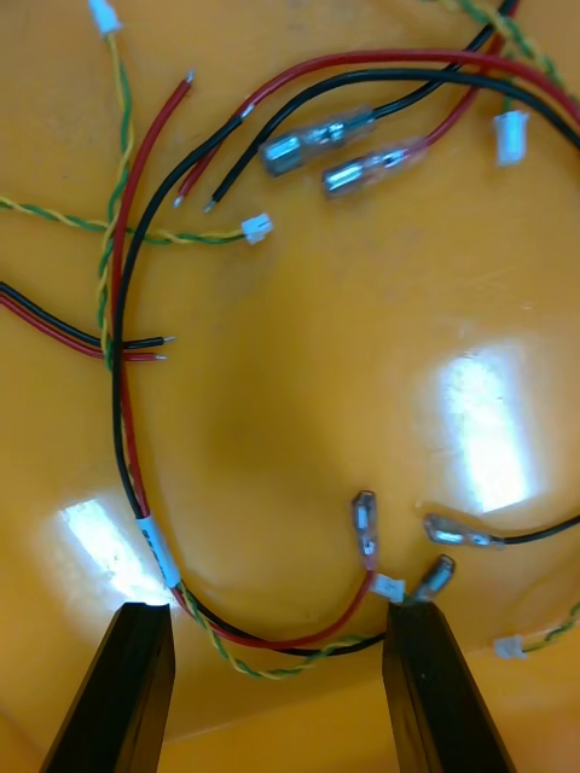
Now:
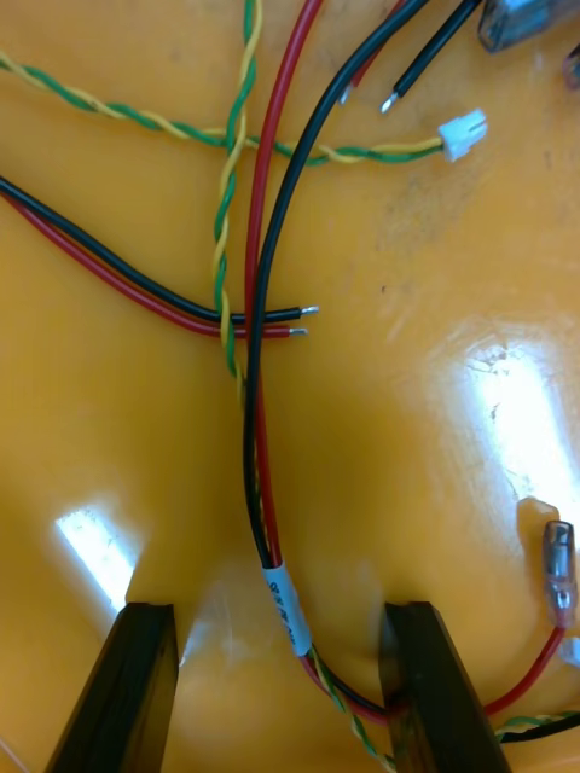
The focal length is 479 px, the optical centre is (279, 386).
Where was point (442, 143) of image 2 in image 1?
[243, 233]
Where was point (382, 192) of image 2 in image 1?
[211, 263]
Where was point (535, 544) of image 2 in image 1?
[348, 507]
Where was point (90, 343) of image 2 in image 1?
[16, 361]
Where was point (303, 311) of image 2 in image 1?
[165, 339]
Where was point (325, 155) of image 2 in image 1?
[168, 238]
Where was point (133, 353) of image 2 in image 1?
[47, 368]
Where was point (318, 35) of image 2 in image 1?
[159, 162]
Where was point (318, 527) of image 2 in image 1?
[189, 494]
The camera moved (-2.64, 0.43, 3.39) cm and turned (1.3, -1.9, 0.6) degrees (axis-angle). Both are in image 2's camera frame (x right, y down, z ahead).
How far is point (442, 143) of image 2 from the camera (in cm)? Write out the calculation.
In image 1: (243, 233)
Lens distortion: small
Corrected for the turn = (243, 233) rotated by (-1.3, 1.9, -0.6) degrees = (258, 245)
Parallax in x = 258 − 442 = -184 px
Pixels from centre = 258 − 279 = -21 px
Depth = (focal length × move right − pixels from centre × move ahead) / parallax = (479 × (-2.64) − (-21) × 3.39) / (-184) = (-1264.56 − (-71.19)) / (-184) = -1193.37 / (-184) = 6.5 cm
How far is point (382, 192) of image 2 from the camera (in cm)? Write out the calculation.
In image 1: (211, 263)
Lens distortion: small
Corrected for the turn = (211, 263) rotated by (-1.3, 1.9, -0.6) degrees = (226, 276)
Parallax in x = 226 − 382 = -156 px
Pixels from centre = 226 − 279 = -53 px
Depth = (focal length × move right − pixels from centre × move ahead) / parallax = (479 × (-2.64) − (-53) × 3.39) / (-156) = (-1264.56 − (-179.67)) / (-156) = -1084.89 / (-156) = 7.0 cm
